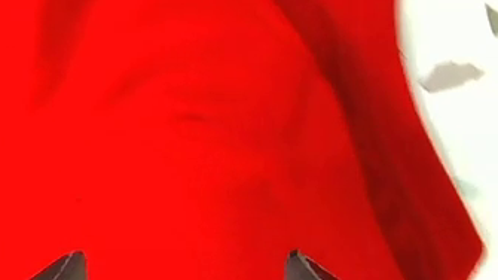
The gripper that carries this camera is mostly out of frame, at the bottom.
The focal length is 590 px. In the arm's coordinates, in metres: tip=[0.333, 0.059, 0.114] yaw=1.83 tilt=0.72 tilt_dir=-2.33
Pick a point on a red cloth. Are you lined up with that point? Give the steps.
Red cloth: pixel (73, 54)
Going straight down, the gripper lands at: (290, 177)
Offset right in the picture ≈ -0.100 m
Offset up in the picture ≈ 0.047 m
Picture right, in the arm's axes = (cos(yaw), sin(yaw)) = (cos(1.83), sin(1.83)) = (-0.256, 0.967)
Picture up, in the arm's axes = (-sin(yaw), cos(yaw)) = (-0.967, -0.256)
Move = offset right × picture right + offset up × picture up = -0.100 × (-0.256, 0.967) + 0.047 × (-0.967, -0.256) = (-0.020, -0.109) m
Goal = tip + move = (0.333, 0.059) + (-0.020, -0.109) = (0.313, -0.050) m
Length of the move = √((-0.020)² + (-0.109)²) = 0.111 m
Lined up (within 0.02 m)? 0.111 ≥ 0.02, so no
